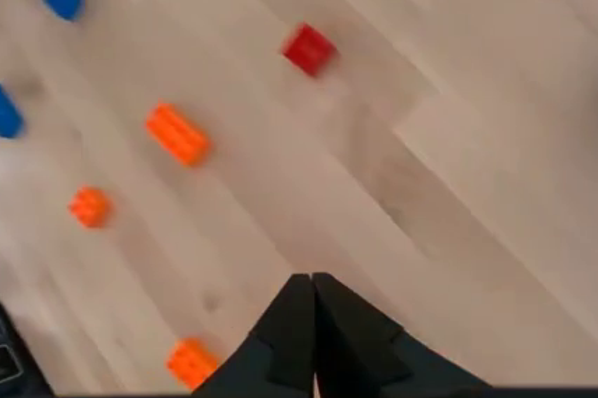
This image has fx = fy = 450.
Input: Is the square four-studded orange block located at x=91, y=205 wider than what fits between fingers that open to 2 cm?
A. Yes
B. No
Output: A
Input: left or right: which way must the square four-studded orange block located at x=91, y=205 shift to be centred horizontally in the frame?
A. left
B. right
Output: B
